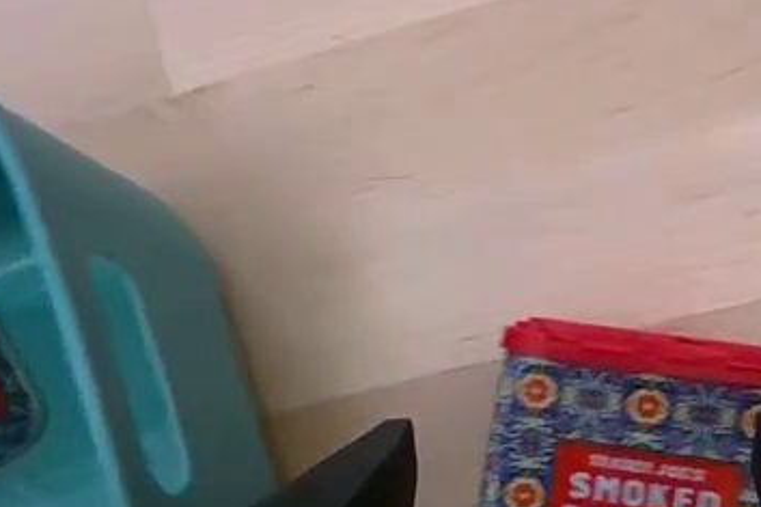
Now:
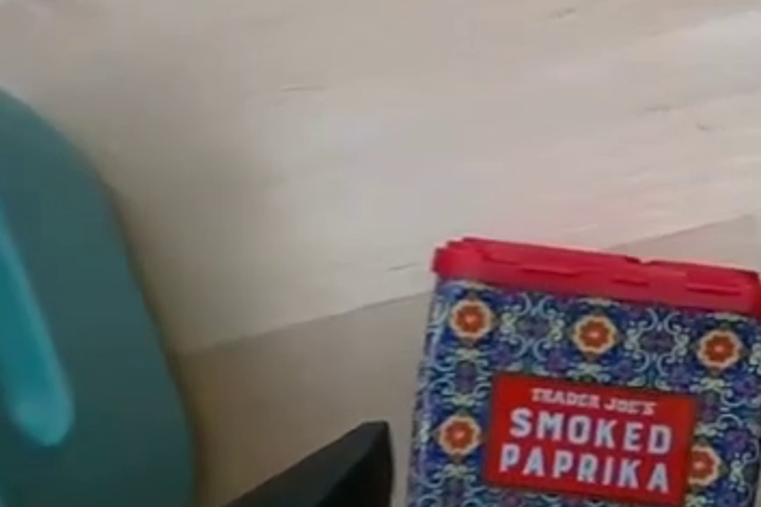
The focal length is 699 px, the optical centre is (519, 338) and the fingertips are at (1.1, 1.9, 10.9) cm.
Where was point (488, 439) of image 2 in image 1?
[550, 499]
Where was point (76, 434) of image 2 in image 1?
[191, 483]
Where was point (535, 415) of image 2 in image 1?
[593, 479]
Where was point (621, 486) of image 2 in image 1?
out of view
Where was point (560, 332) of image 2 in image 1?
[617, 404]
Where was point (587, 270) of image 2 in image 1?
[641, 349]
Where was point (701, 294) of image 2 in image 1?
[746, 372]
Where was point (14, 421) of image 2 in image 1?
[148, 468]
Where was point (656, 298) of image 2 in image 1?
[704, 375]
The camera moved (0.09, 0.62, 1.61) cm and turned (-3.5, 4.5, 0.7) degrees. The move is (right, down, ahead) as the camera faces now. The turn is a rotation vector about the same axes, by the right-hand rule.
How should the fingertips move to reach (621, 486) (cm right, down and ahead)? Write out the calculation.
In image 1: out of view, so can't triangulate
Depth ≈ 13.0 cm
Right of the camera = (x - centre x) · depth / focal length = (621 - 519) · 13.0 / 699 = 1.9 cm
Down from the camera = (y - centre y) · depth / focal length = (486 - 338) · 13.0 / 699 = 2.8 cm
From the fingertips = (right, down, depth) - fingertips = (1.9, 2.8, 13.0) - (1.1, 1.9, 10.9) = (0.8, 0.9, 2.1) cm
Would the fingertips close on that exact spot? no
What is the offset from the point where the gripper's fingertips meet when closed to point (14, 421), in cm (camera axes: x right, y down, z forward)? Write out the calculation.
In image 1: (148, 468)
Lens distortion: small
With the camera's turn undone = (148, 468) rotated by (3.5, -4.5, -0.7) degrees = (80, 434)
Parallax in x = 80 - 14 = 66 px
Pixels from centre = 80 - 519 = -439 px
Depth = (focal length · move right - pixels from centre · move ahead) / parallax = (699 · 0.09 - (-439) · 1.61) / 66 = (62.91 - (-706.79)) / 66 = 769.7 / 66 = 11.7 cm
Right of the camera = (x - centre x) · depth / focal length = (14 - 519) · 11.7 / 699 = -8.5 cm
Down from the camera = (y - centre y) · depth / focal length = (421 - 338) · 11.7 / 699 = 1.4 cm
From the fingertips = (right, down, depth) - fingertips = (-8.5, 1.4, 11.7) - (1.1, 1.9, 10.9) = (-9.6, -0.5, 0.8) cm
Would the fingertips close on that exact spot? no
